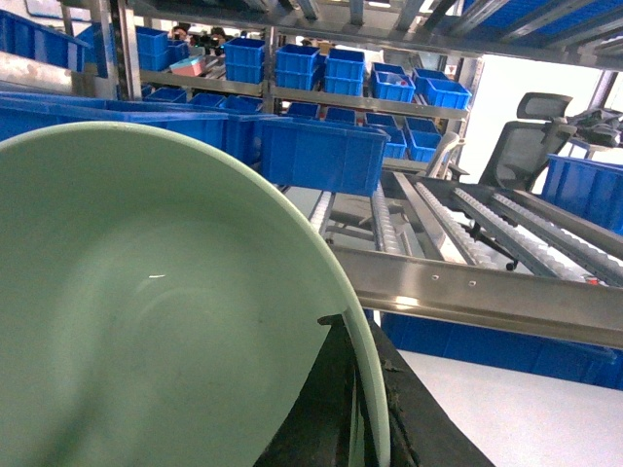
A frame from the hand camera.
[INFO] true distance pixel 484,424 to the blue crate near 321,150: 28.6 in
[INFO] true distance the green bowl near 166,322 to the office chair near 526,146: 83.6 in
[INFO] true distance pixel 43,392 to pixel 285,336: 3.0 in
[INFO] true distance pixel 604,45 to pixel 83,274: 58.6 in
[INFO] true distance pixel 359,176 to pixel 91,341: 38.2 in
